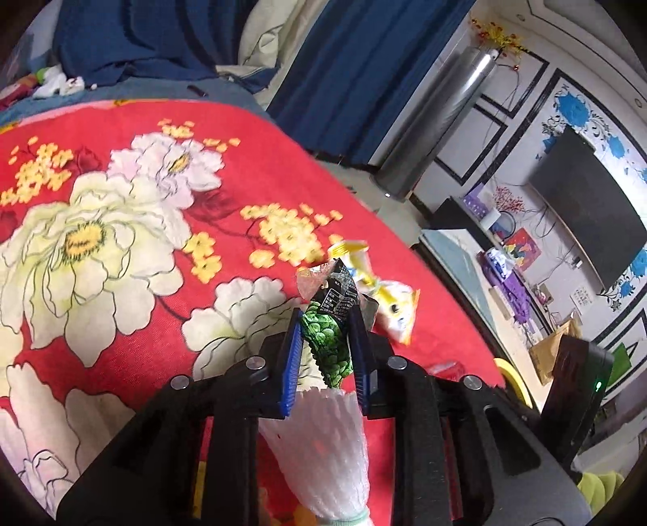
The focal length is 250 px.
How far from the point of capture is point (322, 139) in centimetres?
185.6

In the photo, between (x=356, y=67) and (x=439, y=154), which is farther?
(x=439, y=154)

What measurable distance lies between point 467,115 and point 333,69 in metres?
1.427

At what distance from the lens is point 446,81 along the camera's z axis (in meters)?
1.652

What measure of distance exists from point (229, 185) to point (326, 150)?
1.904m

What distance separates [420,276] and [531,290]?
79.18 inches

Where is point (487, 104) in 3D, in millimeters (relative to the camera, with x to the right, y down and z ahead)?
(1580, -1484, 1674)

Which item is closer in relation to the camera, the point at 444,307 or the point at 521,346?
the point at 444,307

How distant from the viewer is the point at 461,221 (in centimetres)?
175.9

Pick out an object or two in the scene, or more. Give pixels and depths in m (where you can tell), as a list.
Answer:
- white foam net sleeve (332, 445)
- red floral bedspread (121, 251): 0.127 m
- green-and-black snack wrapper (330, 336): 0.113 m
- silver cylinder (441, 121): 1.810 m
- dark TV (586, 227)

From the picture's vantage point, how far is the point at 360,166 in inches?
92.20

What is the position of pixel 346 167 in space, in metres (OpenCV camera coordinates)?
(0.218, -0.850, 2.236)

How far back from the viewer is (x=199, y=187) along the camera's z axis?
0.224 m

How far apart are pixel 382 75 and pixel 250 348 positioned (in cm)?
209.3

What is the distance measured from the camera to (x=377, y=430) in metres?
0.144

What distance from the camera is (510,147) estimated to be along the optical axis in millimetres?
1645

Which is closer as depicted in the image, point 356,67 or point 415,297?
point 415,297

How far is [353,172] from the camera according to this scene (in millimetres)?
2259
